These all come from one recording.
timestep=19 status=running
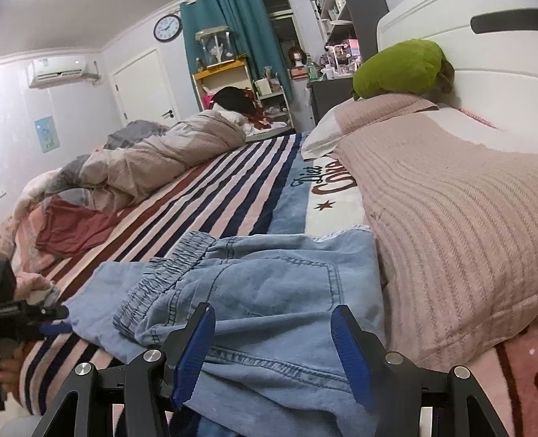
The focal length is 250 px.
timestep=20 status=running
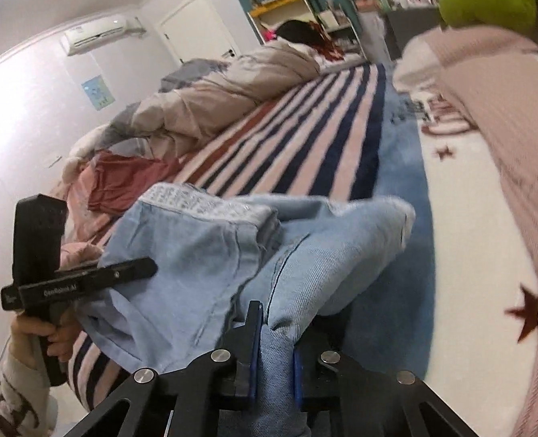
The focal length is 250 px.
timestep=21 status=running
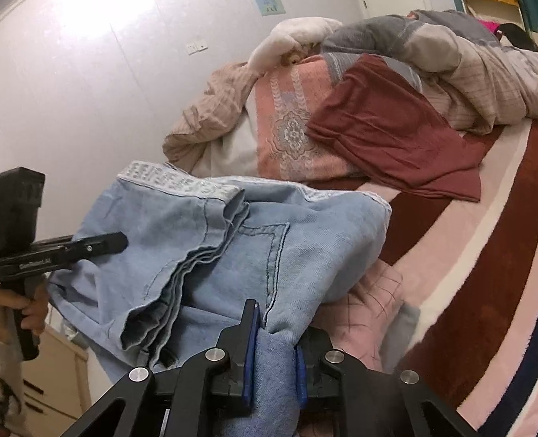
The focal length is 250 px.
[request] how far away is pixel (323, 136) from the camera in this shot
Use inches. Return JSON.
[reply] {"answer_in": 15.0}
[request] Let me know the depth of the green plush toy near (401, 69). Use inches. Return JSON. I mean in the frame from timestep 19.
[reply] {"answer_in": 21.9}
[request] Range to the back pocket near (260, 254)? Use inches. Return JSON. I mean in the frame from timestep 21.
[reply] {"answer_in": 5.2}
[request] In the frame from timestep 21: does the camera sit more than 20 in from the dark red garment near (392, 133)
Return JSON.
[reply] {"answer": false}
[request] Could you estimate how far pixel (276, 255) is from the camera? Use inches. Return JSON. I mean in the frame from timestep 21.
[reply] {"answer_in": 4.7}
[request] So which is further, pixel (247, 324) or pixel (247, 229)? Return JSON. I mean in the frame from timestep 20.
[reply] {"answer": "pixel (247, 229)"}
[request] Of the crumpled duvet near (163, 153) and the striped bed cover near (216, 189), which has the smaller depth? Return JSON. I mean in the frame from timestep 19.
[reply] {"answer": "striped bed cover"}
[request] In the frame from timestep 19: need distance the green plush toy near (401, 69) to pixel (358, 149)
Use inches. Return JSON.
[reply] {"answer_in": 13.6}
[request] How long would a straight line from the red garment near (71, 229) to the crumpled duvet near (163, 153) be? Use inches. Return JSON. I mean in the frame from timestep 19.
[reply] {"answer_in": 19.9}
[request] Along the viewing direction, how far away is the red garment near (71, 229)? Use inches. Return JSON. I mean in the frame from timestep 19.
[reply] {"answer_in": 24.3}
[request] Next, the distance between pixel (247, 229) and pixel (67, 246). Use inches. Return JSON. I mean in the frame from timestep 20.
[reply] {"answer_in": 18.8}
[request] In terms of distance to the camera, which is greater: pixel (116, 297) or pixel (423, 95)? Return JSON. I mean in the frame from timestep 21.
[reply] {"answer": "pixel (423, 95)"}
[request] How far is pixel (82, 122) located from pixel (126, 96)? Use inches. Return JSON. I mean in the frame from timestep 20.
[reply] {"answer_in": 26.0}
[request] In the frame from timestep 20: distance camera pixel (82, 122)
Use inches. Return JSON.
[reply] {"answer_in": 74.8}
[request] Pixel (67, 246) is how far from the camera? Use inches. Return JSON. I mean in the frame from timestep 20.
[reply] {"answer_in": 15.7}
